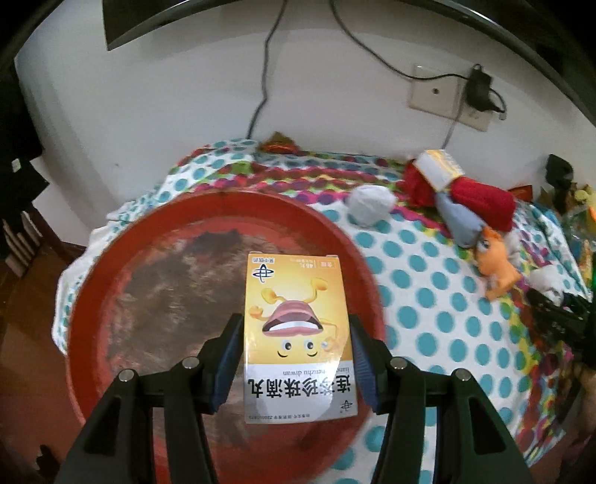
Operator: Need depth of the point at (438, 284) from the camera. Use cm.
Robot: Approximately 21.6 centimeters
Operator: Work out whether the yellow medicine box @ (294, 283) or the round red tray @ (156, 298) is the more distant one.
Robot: The round red tray
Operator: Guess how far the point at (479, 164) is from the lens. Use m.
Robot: Approximately 0.321 meters
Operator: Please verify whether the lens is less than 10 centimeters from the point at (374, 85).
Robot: No
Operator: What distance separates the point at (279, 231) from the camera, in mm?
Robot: Approximately 268 millimeters
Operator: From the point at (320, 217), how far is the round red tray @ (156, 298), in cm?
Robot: Approximately 19.8 centimeters
